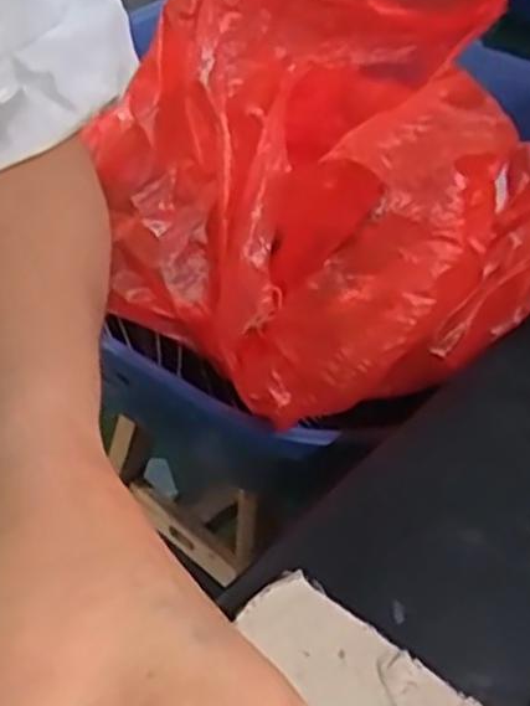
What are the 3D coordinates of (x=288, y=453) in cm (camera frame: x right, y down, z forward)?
(1.3, 5.6, 46.8)

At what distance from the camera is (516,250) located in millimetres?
471

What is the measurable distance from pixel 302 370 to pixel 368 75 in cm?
30.8

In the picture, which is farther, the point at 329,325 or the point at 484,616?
the point at 329,325

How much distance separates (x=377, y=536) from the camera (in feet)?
1.427

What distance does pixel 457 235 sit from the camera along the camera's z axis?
40.5cm

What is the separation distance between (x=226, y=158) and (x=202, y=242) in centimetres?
4.8

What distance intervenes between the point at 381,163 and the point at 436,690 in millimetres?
248

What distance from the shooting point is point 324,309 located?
16.49 inches

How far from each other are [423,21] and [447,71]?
0.233 ft

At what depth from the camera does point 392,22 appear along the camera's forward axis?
52.7 cm

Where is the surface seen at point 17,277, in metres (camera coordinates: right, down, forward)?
(-0.069, -0.021, 0.233)

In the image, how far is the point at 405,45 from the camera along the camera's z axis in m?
0.528

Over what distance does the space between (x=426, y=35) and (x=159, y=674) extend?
1.518ft

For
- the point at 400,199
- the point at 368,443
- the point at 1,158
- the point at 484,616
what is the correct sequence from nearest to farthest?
the point at 1,158 → the point at 484,616 → the point at 400,199 → the point at 368,443

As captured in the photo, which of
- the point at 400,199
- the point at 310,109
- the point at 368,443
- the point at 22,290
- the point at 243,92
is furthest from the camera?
the point at 310,109

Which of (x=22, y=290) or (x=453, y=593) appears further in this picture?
(x=453, y=593)

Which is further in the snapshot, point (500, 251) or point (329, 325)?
point (500, 251)

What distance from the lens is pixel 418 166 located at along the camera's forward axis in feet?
1.339

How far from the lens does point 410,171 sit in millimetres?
407

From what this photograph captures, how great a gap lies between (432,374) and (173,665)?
32.8 centimetres

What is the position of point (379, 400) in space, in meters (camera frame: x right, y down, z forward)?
(0.063, 0.026, 0.471)

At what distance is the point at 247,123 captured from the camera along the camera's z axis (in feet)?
1.588
